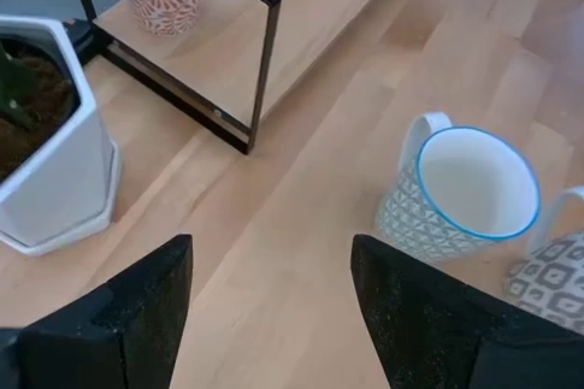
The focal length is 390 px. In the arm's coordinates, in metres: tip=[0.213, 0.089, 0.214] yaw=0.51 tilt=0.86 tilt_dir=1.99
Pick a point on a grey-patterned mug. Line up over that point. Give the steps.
Grey-patterned mug: at (559, 286)
Where the gripper would land: (222, 344)
Error right in the picture ≈ 0.237 m
Error up in the picture ≈ 0.030 m
Picture right, in the arm's axes = (cos(yaw), sin(yaw)) = (cos(0.51), sin(0.51)) = (0.873, 0.488)
Picture up, in the arm's axes = (-sin(yaw), cos(yaw)) = (-0.488, 0.873)
Move = error right × picture right + error up × picture up = 0.237 × (0.873, 0.488) + 0.030 × (-0.488, 0.873) = (0.192, 0.142) m
Goal = tip + move = (0.213, 0.089) + (0.192, 0.142) = (0.405, 0.231) m
Distance to move = √(0.192² + 0.142²) = 0.239 m
Lined up to begin with (within 0.02 m)? 0.239 ≥ 0.02, so no
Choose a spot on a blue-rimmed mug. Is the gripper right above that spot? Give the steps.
Blue-rimmed mug: at (462, 201)
Where the gripper would land: (222, 344)
Error right in the picture ≈ 0.187 m
Error up in the picture ≈ 0.098 m
Picture right, in the arm's axes = (cos(yaw), sin(yaw)) = (cos(0.51), sin(0.51)) = (0.873, 0.488)
Picture up, in the arm's axes = (-sin(yaw), cos(yaw)) = (-0.488, 0.873)
Move = error right × picture right + error up × picture up = 0.187 × (0.873, 0.488) + 0.098 × (-0.488, 0.873) = (0.115, 0.177) m
Goal = tip + move = (0.213, 0.089) + (0.115, 0.177) = (0.328, 0.266) m
Distance to move = √(0.115² + 0.177²) = 0.211 m
Lined up (within 0.02 m)? 0.211 ≥ 0.02, so no
